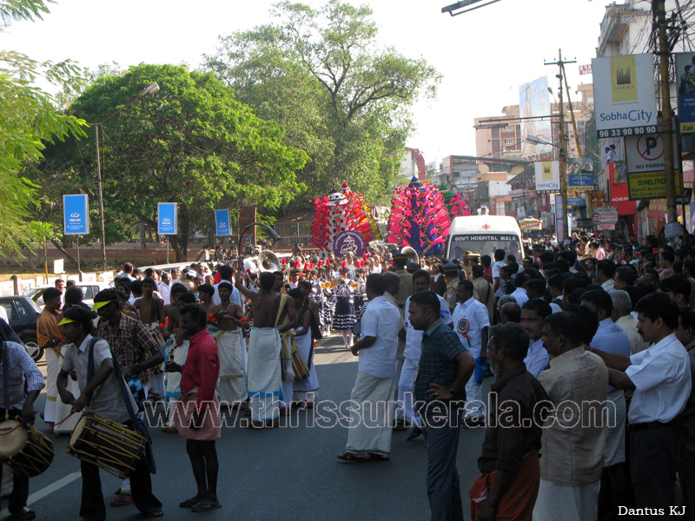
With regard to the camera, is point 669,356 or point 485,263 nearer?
point 669,356

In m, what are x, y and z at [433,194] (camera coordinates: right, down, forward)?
(2.78, -2.11, 22.41)

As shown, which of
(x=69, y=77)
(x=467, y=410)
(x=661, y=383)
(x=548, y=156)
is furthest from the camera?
(x=548, y=156)

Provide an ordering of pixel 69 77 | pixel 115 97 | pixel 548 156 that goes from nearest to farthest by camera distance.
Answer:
pixel 69 77 < pixel 115 97 < pixel 548 156

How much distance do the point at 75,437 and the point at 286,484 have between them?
1945 mm

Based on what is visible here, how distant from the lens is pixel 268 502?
225 inches

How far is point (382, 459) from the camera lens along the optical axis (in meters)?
6.84

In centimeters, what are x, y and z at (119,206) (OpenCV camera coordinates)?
(-1122, -267, 3425)

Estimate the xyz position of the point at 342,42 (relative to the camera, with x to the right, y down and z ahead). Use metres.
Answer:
(-0.29, -13.35, 42.72)

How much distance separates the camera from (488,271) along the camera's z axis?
1252cm

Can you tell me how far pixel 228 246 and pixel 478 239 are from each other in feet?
107

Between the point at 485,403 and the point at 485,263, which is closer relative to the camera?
the point at 485,403

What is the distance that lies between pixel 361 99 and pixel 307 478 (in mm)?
40839

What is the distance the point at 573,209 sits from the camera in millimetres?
53250

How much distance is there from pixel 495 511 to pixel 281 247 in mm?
38005

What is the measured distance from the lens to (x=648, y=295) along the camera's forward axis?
424cm

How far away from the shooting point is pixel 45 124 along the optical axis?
1118cm

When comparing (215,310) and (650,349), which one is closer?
(650,349)

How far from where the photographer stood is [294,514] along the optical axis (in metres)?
5.44

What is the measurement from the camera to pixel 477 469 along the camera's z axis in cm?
631

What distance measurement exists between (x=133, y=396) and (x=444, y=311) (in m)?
3.29

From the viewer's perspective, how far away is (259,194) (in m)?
36.5

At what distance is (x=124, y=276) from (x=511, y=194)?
68.2 metres
